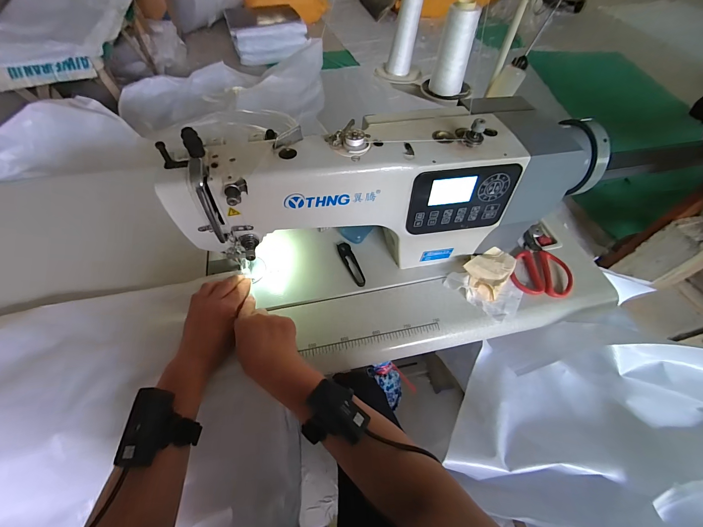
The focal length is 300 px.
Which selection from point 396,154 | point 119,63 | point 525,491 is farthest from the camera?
point 119,63

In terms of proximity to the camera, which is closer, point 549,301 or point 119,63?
point 549,301

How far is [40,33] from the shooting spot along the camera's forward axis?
1496mm

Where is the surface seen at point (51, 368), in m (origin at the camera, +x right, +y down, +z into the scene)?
(-0.407, 0.142, 0.412)

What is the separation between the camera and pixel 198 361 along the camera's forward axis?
40.1 cm

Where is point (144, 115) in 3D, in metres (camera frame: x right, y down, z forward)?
(-1.091, -0.780, 1.597)

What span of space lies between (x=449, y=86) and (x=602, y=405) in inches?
29.57

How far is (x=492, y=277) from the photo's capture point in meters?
0.531

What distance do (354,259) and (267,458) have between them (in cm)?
32.6

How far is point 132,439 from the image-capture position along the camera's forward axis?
0.307m

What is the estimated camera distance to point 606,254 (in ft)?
4.649

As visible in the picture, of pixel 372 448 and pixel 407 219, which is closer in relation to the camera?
pixel 372 448

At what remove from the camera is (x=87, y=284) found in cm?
57.3

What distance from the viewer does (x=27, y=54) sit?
1405 millimetres

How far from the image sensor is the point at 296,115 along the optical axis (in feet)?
5.342

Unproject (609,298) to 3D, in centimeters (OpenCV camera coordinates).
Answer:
(46.5, 6.2, 54.7)

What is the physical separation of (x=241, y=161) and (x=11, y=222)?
59.0 cm

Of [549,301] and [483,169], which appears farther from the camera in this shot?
[549,301]

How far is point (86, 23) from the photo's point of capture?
1616mm

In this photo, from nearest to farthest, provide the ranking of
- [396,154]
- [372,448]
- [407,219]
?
[372,448], [396,154], [407,219]

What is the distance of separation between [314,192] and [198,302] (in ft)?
0.795

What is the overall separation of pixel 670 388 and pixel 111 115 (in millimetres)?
1651

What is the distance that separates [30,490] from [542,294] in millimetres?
796
